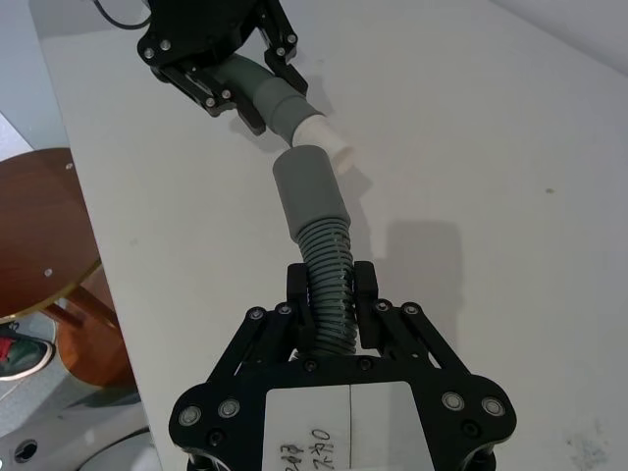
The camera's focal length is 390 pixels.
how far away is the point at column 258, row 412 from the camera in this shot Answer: approx. 10.3 centimetres
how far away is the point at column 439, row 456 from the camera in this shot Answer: approx. 9.1 centimetres
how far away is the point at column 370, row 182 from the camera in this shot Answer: approx. 30.8 centimetres
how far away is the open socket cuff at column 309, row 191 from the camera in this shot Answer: approx. 17.6 centimetres
